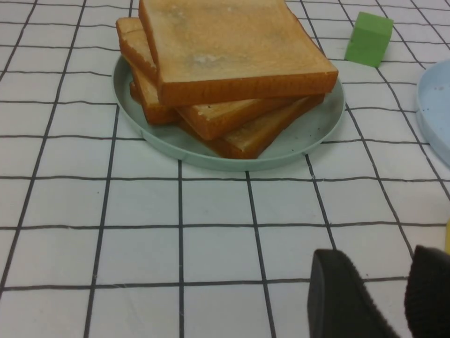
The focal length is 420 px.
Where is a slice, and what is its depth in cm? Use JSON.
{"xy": [234, 49], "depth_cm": 28.5}
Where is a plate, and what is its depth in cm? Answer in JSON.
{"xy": [309, 130], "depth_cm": 33.5}
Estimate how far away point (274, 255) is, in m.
0.26
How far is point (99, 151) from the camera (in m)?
0.30
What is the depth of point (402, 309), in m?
0.24
